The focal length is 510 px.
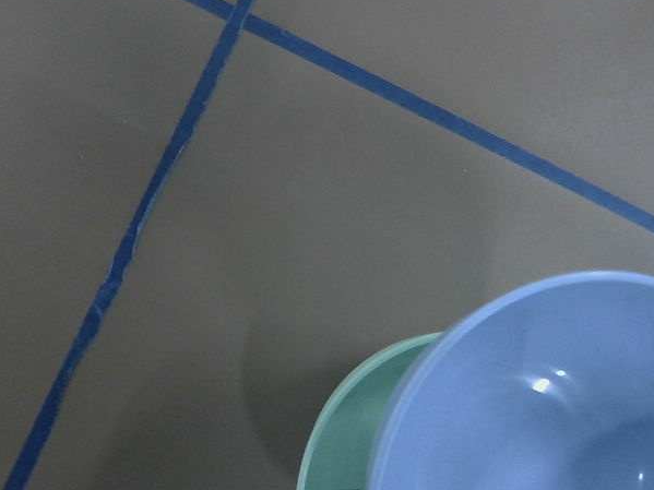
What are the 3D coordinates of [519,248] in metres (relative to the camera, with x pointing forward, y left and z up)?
(0.299, -0.114, -0.002)

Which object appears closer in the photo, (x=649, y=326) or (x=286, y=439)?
(x=649, y=326)

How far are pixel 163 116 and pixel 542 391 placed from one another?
231 mm

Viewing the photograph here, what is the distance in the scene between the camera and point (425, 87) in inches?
11.63

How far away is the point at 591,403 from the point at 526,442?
30mm

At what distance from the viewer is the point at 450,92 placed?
29.7 cm

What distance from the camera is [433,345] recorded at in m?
0.182

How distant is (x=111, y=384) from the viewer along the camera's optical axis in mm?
271

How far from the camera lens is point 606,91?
30.8 centimetres

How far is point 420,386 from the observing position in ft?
0.634

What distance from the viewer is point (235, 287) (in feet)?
0.917

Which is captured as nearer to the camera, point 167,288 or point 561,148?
point 167,288

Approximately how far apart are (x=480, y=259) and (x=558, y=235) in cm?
5.1

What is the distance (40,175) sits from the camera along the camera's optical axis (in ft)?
0.890

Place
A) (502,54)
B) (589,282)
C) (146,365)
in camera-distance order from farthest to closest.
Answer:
(502,54) > (146,365) > (589,282)

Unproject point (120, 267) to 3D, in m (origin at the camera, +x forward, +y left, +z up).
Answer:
(0.273, 0.111, -0.012)

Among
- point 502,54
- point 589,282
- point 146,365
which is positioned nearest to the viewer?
point 589,282

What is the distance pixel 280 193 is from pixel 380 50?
101 millimetres

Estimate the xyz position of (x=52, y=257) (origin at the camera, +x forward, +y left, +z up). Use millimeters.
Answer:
(271, 146, -6)

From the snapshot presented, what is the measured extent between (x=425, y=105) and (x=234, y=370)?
18.6 centimetres

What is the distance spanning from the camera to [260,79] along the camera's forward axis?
11.19 inches

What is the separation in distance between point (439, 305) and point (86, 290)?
0.641 feet

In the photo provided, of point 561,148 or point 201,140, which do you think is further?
point 561,148
